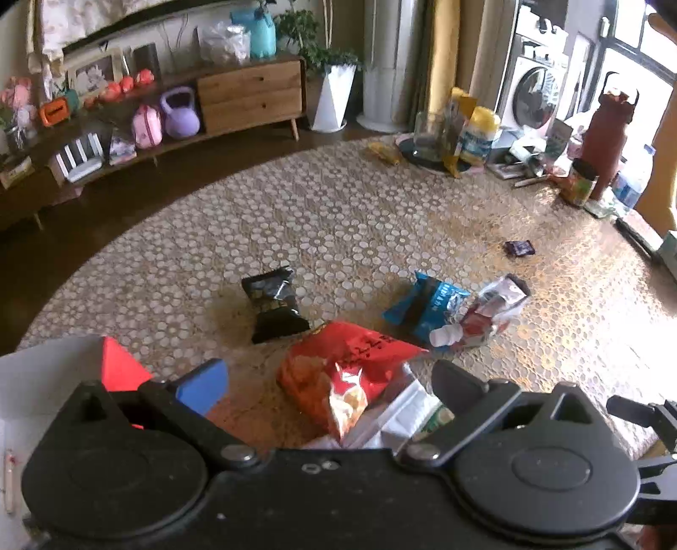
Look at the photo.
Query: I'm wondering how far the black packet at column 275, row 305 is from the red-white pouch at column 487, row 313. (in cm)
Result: Approx. 19.0 centimeters
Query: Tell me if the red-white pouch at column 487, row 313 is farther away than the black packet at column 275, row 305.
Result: No
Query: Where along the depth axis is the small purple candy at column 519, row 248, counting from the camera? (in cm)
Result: Approx. 37.6 centimeters
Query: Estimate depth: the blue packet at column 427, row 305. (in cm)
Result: Approx. 28.8 centimeters
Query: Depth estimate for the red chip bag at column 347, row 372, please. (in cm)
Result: Approx. 21.0 centimeters
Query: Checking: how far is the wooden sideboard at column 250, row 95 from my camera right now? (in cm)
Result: Approx. 124.8 centimeters
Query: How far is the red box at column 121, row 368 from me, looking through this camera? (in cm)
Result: Approx. 18.3 centimeters
